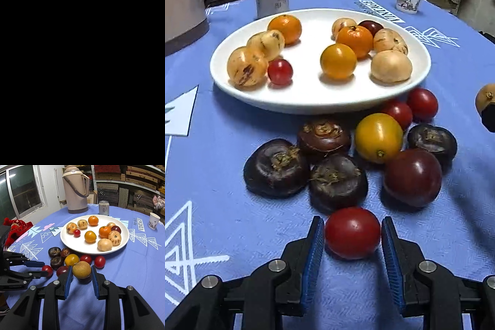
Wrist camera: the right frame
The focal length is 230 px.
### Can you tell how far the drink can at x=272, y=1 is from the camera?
about 33.5 centimetres

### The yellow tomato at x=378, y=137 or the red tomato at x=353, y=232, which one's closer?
the red tomato

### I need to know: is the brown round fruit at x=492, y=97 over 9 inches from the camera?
nope

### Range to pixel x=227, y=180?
about 16.8 centimetres

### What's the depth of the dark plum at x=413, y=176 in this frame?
about 13.1 centimetres

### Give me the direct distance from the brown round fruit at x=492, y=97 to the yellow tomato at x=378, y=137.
about 8.2 centimetres

